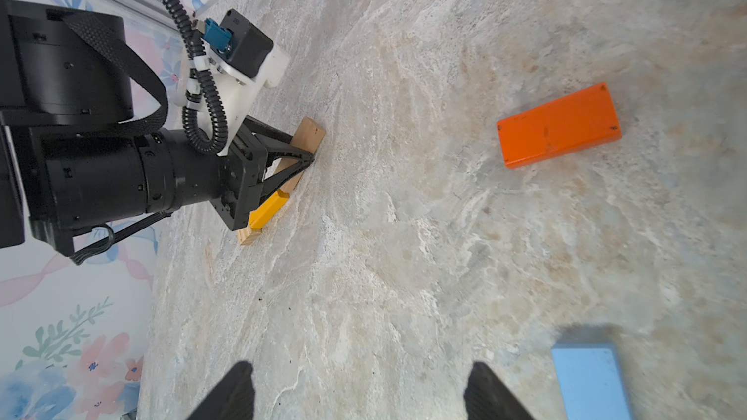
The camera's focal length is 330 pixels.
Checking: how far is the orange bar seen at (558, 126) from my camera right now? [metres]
0.197 metres.

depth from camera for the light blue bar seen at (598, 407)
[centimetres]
Roughly 16.8 centimetres.

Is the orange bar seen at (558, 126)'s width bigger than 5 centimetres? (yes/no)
no

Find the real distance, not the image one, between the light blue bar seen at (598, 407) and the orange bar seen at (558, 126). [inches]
Around 5.6 inches, point to point.

